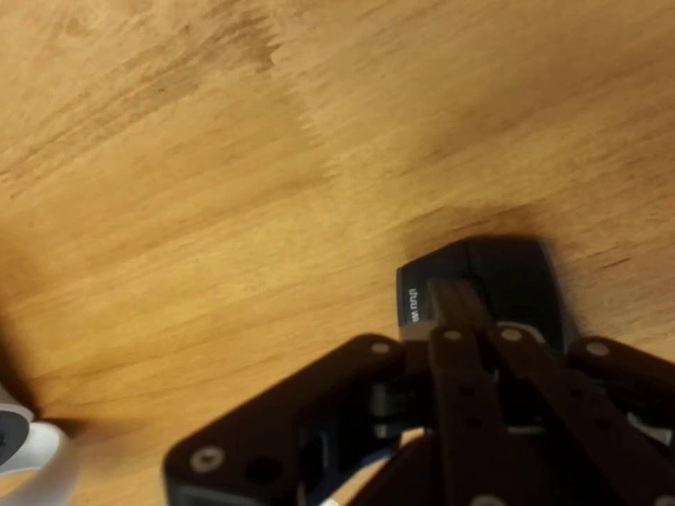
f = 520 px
Input: Say the depth of pixel (478, 55). Answer in millimetres.
Output: 166
Input: Report the depth value at pixel (321, 327). Answer in millimetres.
Output: 223
Input: Say which is nearer to the lens: pixel (88, 230) or pixel (666, 97).
Output: pixel (666, 97)
Input: Report the point-to-point distance between pixel (342, 332) and pixel (88, 230). Answer in millimetres.
Output: 117
Input: I want to know how far pixel (321, 327) is from pixel (630, 25). Answer in millimetres.
Output: 155
Input: At what distance from the camera does pixel (342, 332) appear in millimetres?
Output: 222
Input: how far away is pixel (381, 52) from the camera in this shot
Answer in millimetres.
Output: 171
